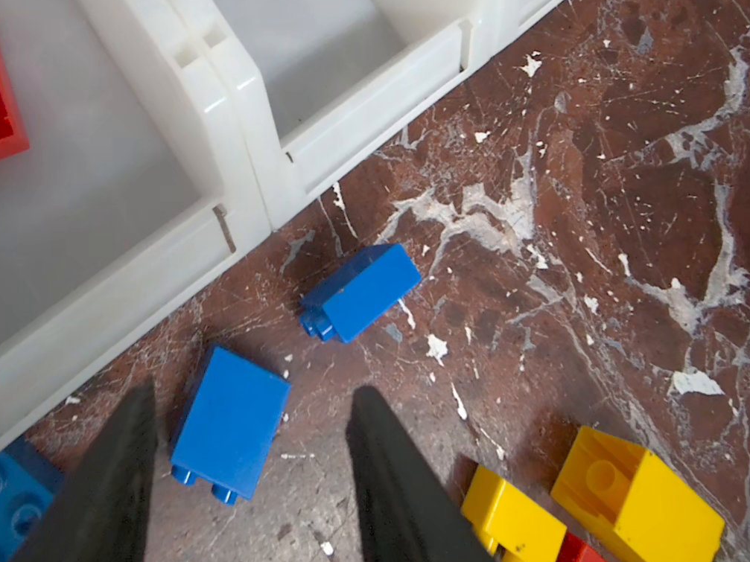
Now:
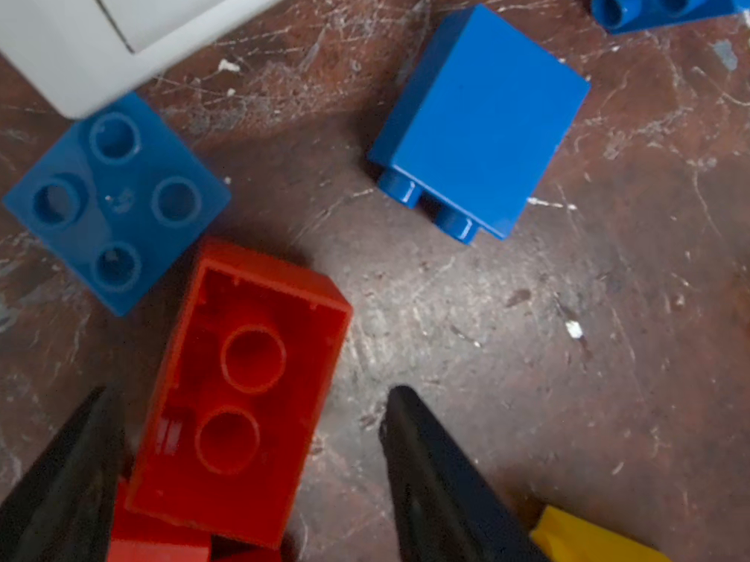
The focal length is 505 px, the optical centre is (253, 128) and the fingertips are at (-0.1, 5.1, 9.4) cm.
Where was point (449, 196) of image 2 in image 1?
[212, 476]
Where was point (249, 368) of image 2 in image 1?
out of view
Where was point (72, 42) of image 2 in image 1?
out of view
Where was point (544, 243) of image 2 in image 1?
[297, 485]
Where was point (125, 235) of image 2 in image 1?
out of view
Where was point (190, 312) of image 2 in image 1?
out of view
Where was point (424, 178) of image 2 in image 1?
[194, 467]
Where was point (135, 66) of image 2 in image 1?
out of view
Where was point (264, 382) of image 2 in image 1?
out of view
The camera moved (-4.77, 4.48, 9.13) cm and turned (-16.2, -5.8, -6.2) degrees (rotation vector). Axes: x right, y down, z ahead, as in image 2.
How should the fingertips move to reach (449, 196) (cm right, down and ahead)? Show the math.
Same point in image 1: (212, 476)
Lens distortion: small
With the camera's turn undone = (212, 476) rotated by (16.2, 5.8, 6.2) degrees = (240, 292)
Disparity in x = 240 − 449 = -209 px
Pixels from centre = 240 − 253 = -13 px
Depth = (focal length × move right − pixels from centre × move ahead) ÷ disparity = (505 × (-4.77) − (-13) × 9.13) ÷ (-209) = (-2408.85 − (-118.69)) ÷ (-209) = -2290.16 ÷ (-209) = 11.0 cm
Right of the camera = (x − centre x) × depth ÷ focal length = (449 − 253) × 11.0 ÷ 505 = 4.3 cm
Down from the camera = (y − centre y) × depth ÷ focal length = (196 − 128) × 11.0 ÷ 505 = 1.5 cm
Offset = (right, down, depth) − fingertips = (4.3, 1.5, 11.0) − (-0.1, 5.1, 9.4) = (4.4, -3.6, 1.6) cm
Is that point where the fingertips would close? no
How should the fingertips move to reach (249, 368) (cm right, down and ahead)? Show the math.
Same point in image 1: out of view, so can't triangulate
Estimated depth ≈ 10.3 cm
Right of the camera ≈ -0.1 cm
Down from the camera ≈ 4.6 cm
Offset = (right, down, depth) − fingertips = (-0.1, 4.6, 10.3) − (-0.1, 5.1, 9.4) = (0.0, -0.5, 0.9) cm
Is that point where the fingertips would close? maybe
